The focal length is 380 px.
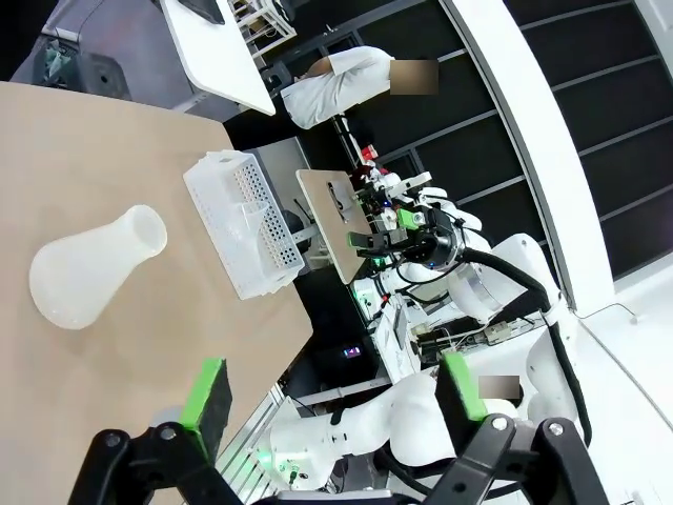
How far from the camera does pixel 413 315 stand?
277.8 centimetres

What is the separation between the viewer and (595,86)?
12.544 feet

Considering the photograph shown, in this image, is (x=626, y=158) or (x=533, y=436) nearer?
(x=533, y=436)

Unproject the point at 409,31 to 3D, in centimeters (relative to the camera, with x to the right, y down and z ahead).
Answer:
(95.3, -295.4, 424.6)

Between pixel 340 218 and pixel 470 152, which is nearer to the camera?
pixel 340 218

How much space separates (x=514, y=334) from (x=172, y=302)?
4.473m

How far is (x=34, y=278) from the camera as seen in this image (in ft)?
1.010

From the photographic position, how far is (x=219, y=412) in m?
0.124

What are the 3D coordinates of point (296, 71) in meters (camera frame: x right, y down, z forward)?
(-0.524, -2.484, 4.579)

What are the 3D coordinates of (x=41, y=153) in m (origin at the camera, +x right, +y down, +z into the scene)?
(-0.374, -0.136, 0.368)

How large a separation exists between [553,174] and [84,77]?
4.867 meters

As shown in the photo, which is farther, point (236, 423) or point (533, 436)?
point (236, 423)

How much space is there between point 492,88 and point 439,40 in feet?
3.041

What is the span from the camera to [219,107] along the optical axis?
311.2cm

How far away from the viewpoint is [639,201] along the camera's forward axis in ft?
13.467

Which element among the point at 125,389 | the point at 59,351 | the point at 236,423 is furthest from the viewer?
the point at 236,423

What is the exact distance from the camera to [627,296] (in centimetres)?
434.0

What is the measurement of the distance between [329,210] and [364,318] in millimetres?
582

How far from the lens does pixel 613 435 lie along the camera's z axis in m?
2.764

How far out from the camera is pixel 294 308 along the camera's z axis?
903mm

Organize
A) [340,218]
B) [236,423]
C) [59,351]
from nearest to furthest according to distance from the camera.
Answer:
[59,351], [236,423], [340,218]

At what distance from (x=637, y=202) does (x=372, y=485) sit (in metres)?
4.953

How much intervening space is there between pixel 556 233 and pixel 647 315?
1756mm
